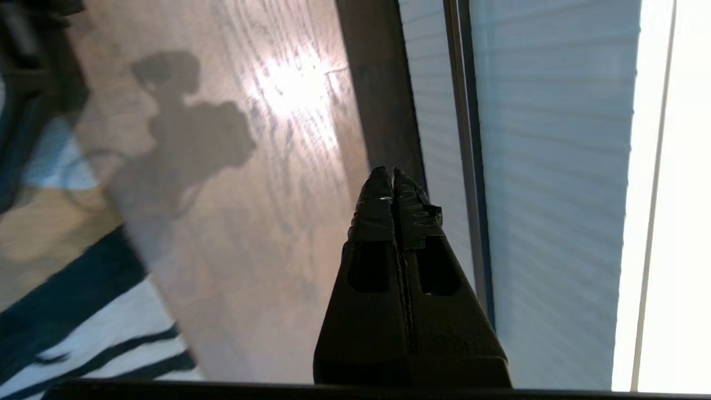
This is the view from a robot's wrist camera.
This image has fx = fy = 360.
**Taking depth into account, what's the distance between the handle at (x=472, y=166) and the surface at (x=70, y=157), in inches?**
20 inches

**From this vantage point, how far off is the surface at (x=117, y=33), in inches?**
18 inches

**If you measured straight from the surface at (x=535, y=143) to the surface at (x=507, y=211) with a ruler, what would you get, in inches?**
3 inches

**Distance between the surface at (x=642, y=190) and the surface at (x=117, y=33) please
[inches]**
23 inches

